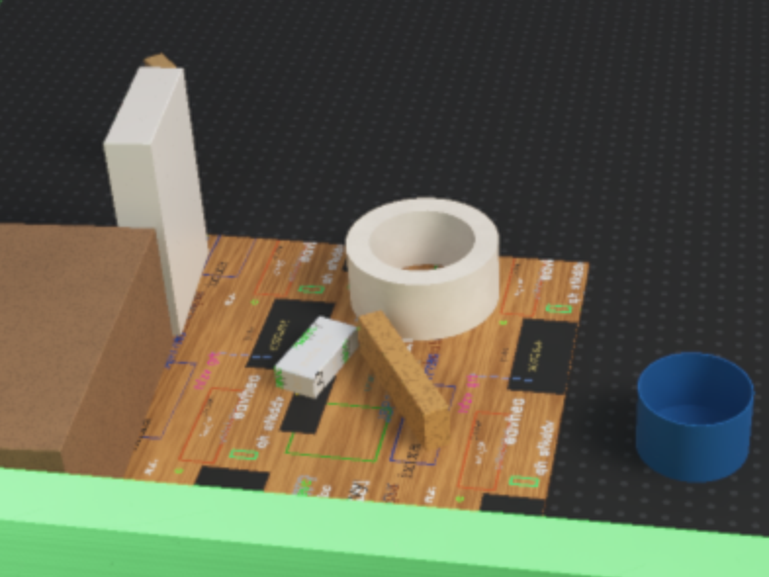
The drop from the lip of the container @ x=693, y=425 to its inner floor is 4.3 cm.
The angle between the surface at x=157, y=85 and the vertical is 90°.
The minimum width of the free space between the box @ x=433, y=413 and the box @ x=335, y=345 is 0.4 cm.
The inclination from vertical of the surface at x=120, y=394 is 0°.
